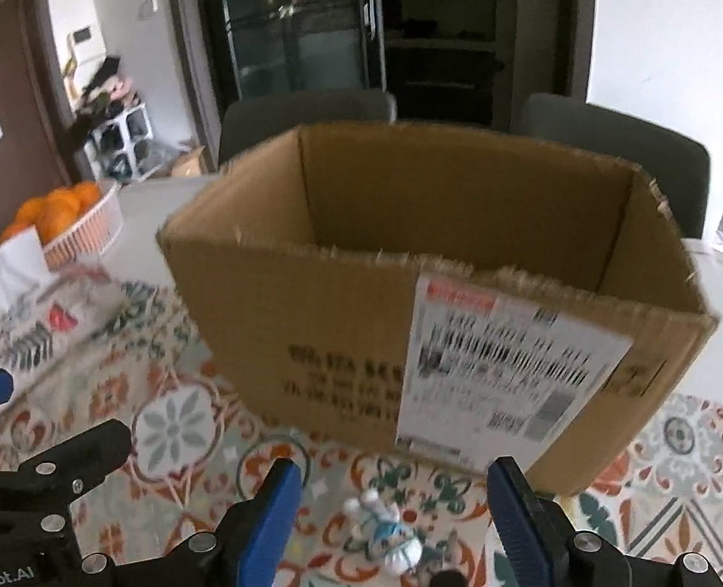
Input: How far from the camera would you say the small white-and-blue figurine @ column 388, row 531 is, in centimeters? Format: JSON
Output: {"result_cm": 17.0}
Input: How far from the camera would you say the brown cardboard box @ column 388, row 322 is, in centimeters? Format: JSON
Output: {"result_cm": 14.4}
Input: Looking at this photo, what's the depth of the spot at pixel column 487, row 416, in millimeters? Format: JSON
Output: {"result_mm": 159}
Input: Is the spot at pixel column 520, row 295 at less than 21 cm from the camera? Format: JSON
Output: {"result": true}
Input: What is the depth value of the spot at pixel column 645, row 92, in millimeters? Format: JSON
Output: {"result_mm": 873}
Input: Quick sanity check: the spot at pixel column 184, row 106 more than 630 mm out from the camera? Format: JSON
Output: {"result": true}
